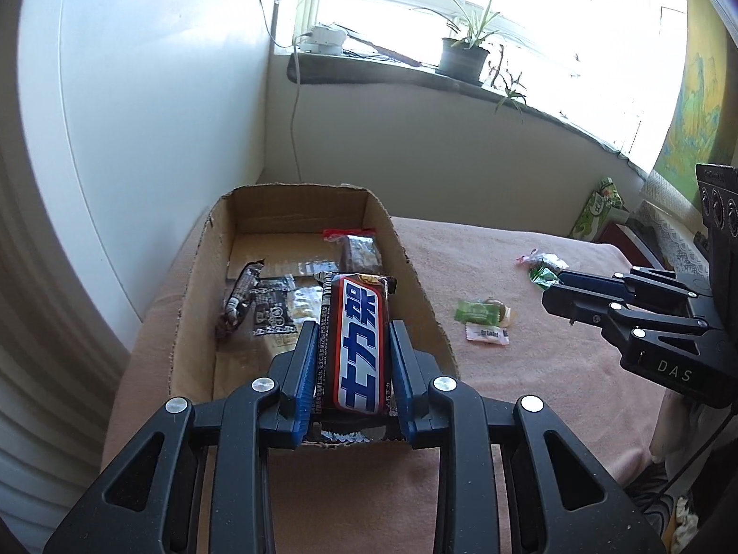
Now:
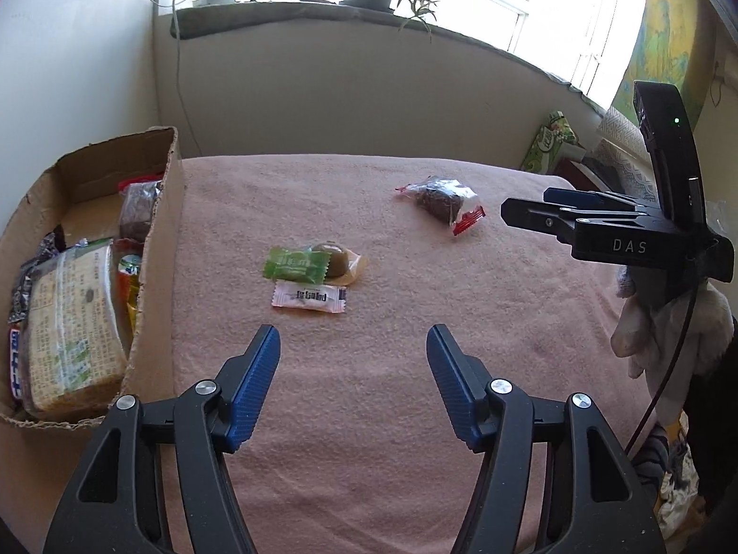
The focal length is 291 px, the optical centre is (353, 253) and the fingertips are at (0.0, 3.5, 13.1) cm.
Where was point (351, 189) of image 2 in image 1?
[488, 257]
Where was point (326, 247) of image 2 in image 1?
[491, 301]
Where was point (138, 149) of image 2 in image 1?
[327, 200]
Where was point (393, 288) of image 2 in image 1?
[529, 330]
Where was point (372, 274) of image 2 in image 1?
[516, 321]
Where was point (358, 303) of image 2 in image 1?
[513, 339]
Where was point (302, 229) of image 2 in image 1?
[468, 286]
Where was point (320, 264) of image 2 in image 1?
[494, 313]
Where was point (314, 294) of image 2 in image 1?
[491, 332]
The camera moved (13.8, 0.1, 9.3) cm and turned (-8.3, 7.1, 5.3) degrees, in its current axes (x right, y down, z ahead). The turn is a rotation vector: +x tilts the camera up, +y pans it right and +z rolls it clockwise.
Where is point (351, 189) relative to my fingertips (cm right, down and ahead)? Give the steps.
In image 1: (488, 257)
Lens distortion: too large to triangulate
Depth ≈ 29.1 cm
Right of the camera = (x - centre x) · depth / focal length = (351 - 353) · 29.1 / 291 = -0.2 cm
Down from the camera = (y - centre y) · depth / focal length = (189 - 253) · 29.1 / 291 = -6.4 cm
Offset = (right, down, depth) - fingertips = (-0.2, -6.4, 29.1) - (0.0, 3.5, 13.1) = (-0.2, -9.9, 16.0) cm
Would the fingertips close on that exact spot? no
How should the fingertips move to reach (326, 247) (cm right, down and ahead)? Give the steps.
In image 1: (491, 301)
Lens distortion: too large to triangulate
Depth ≈ 21.1 cm
Right of the camera = (x - centre x) · depth / focal length = (326 - 353) · 21.1 / 291 = -2.0 cm
Down from the camera = (y - centre y) · depth / focal length = (247 - 253) · 21.1 / 291 = -0.4 cm
Offset = (right, down, depth) - fingertips = (-2.0, -0.4, 21.1) - (0.0, 3.5, 13.1) = (-2.0, -3.9, 8.0) cm
Would the fingertips close on that exact spot? no
